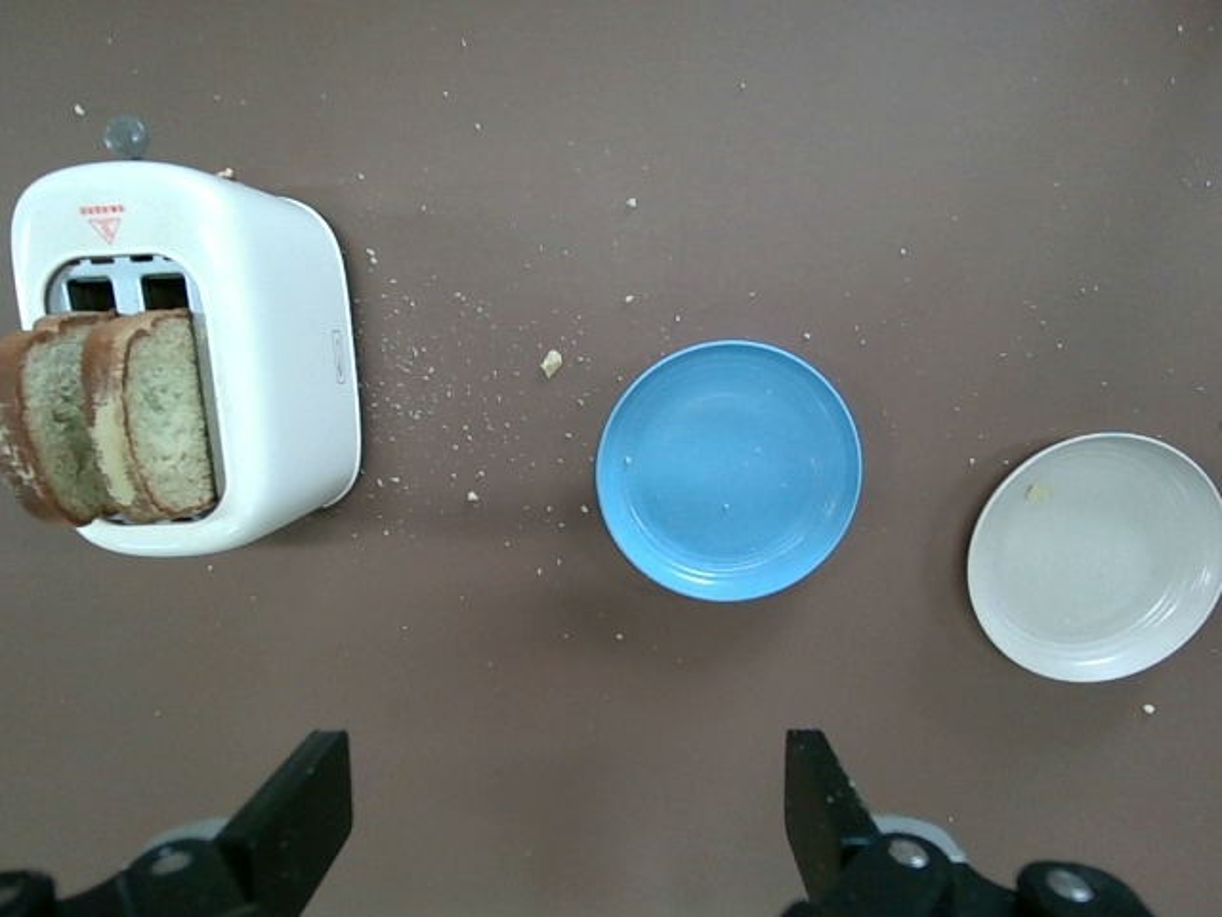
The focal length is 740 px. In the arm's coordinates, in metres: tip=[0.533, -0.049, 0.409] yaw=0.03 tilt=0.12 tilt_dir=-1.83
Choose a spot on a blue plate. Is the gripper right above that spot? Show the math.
Blue plate: at (728, 472)
Spot straight below the gripper: (622, 441)
Offset right in the picture ≈ 0.081 m
Offset up in the picture ≈ -0.027 m
Picture right, in the arm's axes = (cos(yaw), sin(yaw)) = (cos(0.03), sin(0.03)) = (1.000, 0.030)
Picture up, in the arm's axes = (-sin(yaw), cos(yaw)) = (-0.030, 1.000)
Move = offset right × picture right + offset up × picture up = 0.081 × (1.000, 0.030) + (-0.027) × (-0.030, 1.000) = (0.082, -0.025) m
Target = tip + move = (0.533, -0.049) + (0.082, -0.025) = (0.615, -0.074) m
Distance to move = √(0.082² + (-0.025)²) = 0.086 m
Lined up (within 0.02 m)? 0.086 ≥ 0.02, so no
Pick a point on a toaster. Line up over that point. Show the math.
Toaster: at (125, 237)
Spot straight below the gripper: (622, 441)
Offset right in the picture ≈ -0.263 m
Offset up in the picture ≈ 0.140 m
Picture right, in the arm's axes = (cos(yaw), sin(yaw)) = (cos(0.03), sin(0.03)) = (1.000, 0.030)
Picture up, in the arm's axes = (-sin(yaw), cos(yaw)) = (-0.030, 1.000)
Move = offset right × picture right + offset up × picture up = -0.263 × (1.000, 0.030) + 0.140 × (-0.030, 1.000) = (-0.267, 0.132) m
Target = tip + move = (0.533, -0.049) + (-0.267, 0.132) = (0.266, 0.083) m
Distance to move = √((-0.267)² + 0.132²) = 0.298 m
Already lined up (within 0.02 m)? 0.298 ≥ 0.02, so no
